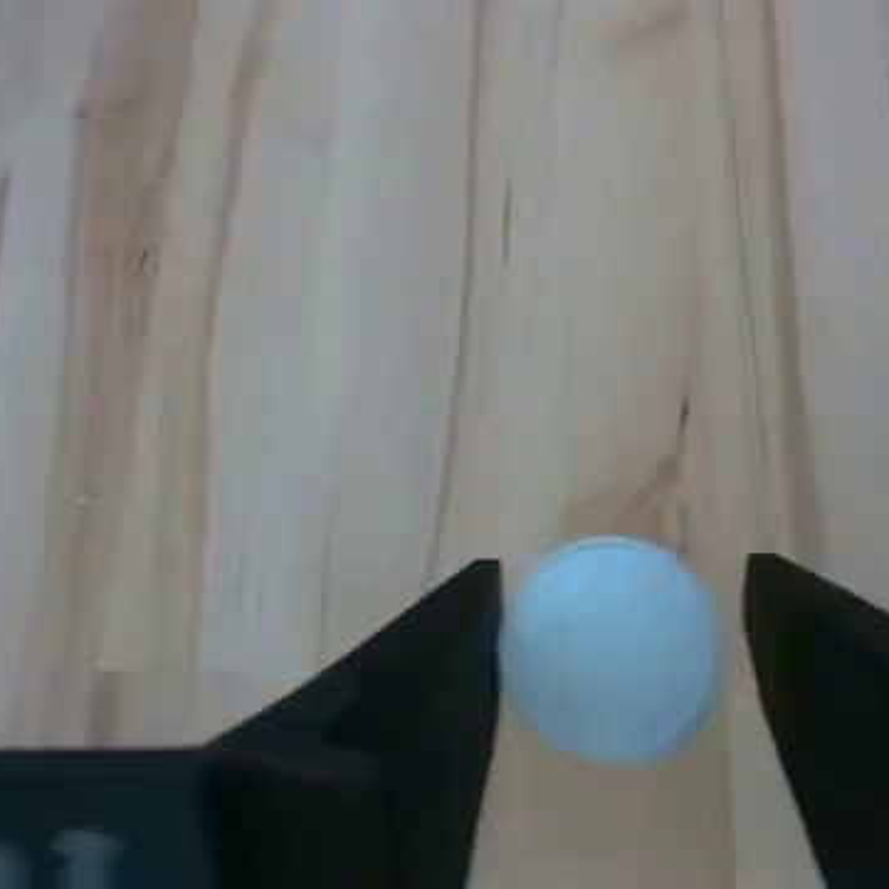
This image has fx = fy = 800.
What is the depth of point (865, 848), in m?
0.073
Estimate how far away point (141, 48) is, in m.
0.219
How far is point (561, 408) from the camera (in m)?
0.170
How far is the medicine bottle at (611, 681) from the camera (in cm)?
9.2
